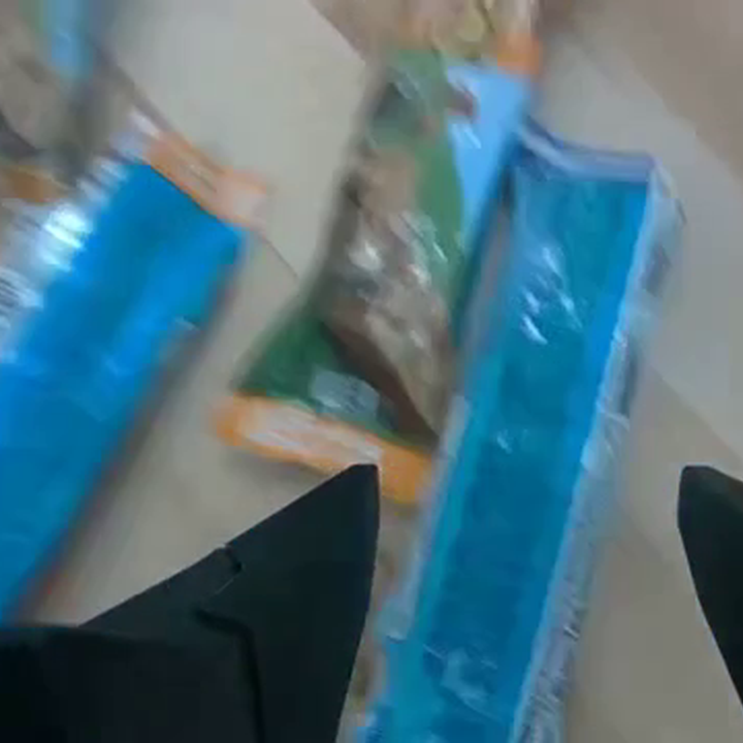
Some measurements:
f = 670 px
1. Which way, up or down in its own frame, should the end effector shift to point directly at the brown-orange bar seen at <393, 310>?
Go up.
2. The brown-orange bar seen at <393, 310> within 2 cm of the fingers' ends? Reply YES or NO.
NO.
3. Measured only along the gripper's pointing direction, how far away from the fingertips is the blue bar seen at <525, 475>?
1.4 cm along the approach axis.
